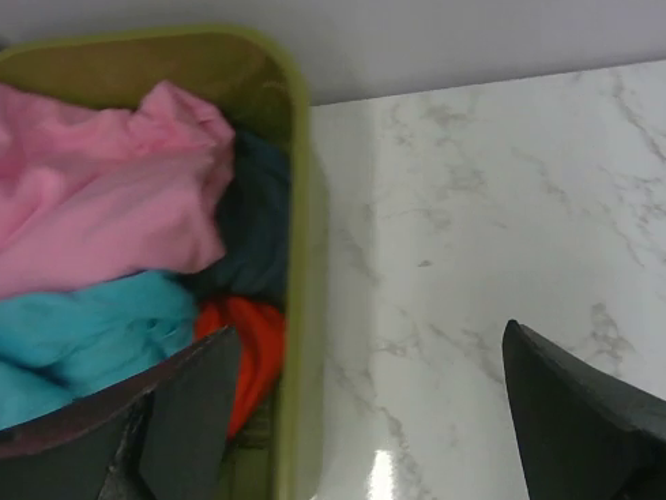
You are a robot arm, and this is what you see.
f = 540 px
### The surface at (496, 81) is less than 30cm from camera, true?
nope

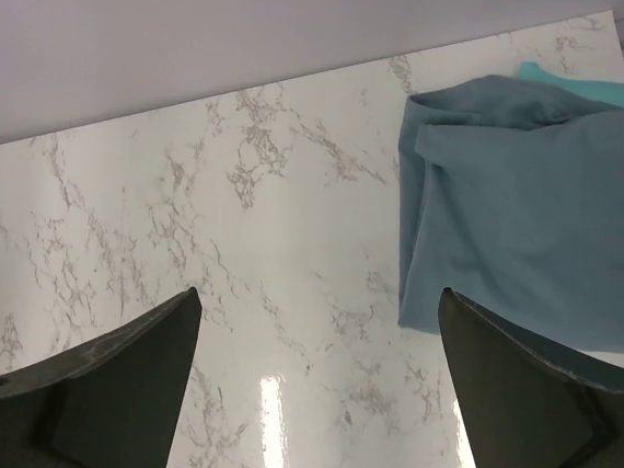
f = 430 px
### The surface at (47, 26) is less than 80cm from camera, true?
yep

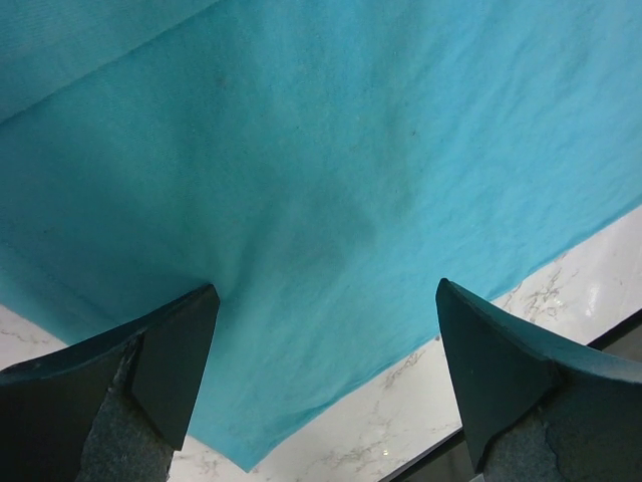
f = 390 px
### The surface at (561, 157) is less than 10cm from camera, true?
nope

